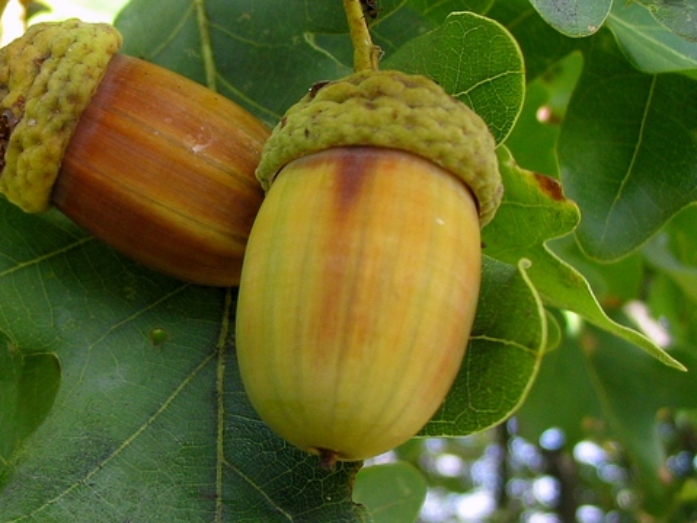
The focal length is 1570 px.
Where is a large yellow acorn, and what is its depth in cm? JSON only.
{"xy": [364, 261], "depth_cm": 11.9}
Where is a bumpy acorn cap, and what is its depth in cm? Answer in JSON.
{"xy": [390, 128], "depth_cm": 12.6}
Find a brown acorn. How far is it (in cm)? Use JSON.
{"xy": [124, 149], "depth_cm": 13.7}
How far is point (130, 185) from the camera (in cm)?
13.6
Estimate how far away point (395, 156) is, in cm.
12.6
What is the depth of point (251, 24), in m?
0.161
